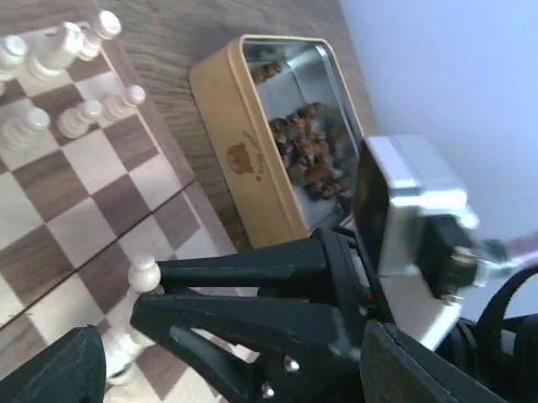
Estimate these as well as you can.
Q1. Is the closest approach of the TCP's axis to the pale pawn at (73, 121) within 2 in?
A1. no

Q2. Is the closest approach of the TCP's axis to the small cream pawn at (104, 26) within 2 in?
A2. no

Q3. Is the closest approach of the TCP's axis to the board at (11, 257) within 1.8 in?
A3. no

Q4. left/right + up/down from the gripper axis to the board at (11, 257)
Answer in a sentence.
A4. The sideways and vertical offset from the gripper's axis to the board at (11, 257) is 10.1 cm to the left and 3.5 cm down.

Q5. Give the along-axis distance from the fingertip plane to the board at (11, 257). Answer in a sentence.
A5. The remaining forward travel before the fingers are even with the board at (11, 257) is 9.1 cm.

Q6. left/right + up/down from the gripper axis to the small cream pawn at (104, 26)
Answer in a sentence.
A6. The in-plane displacement from the gripper axis to the small cream pawn at (104, 26) amounts to 7.0 cm to the left and 5.8 cm up.

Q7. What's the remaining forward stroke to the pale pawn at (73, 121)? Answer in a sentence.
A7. Measured along the approach axis, the fingertips are short of the pale pawn at (73, 121) by 14.7 cm.

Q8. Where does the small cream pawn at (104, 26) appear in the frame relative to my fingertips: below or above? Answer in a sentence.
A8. The small cream pawn at (104, 26) appears above the fingertips in the frame.

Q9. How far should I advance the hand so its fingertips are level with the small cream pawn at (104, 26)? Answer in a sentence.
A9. The along-axis distance from the fingertips to the small cream pawn at (104, 26) works out to 17.6 cm.

